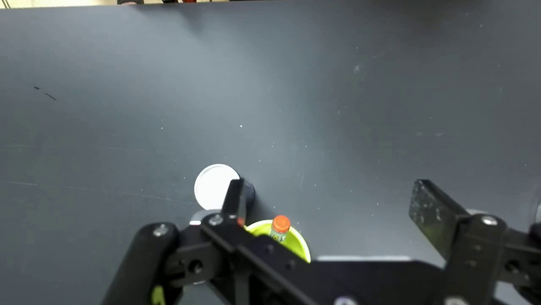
> Let me know the depth of the spot at 279,228.
approximately 0.302 metres
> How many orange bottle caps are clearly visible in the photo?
One orange cap is clearly visible.
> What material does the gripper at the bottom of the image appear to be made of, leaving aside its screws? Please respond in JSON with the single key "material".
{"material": "black plastic"}
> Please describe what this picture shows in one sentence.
The picture shows a dark grey surface viewed from above, with a black gripper at the bottom partly covering a round white-topped object and a yellow-green container that appears to hold a small item with an orange cap.
> depth of the spot at pixel 211,259
approximately 0.114 metres
> Please determine whether the spot at pixel 14,281 is closer to the camera than the spot at pixel 254,237. Return a boolean.
false
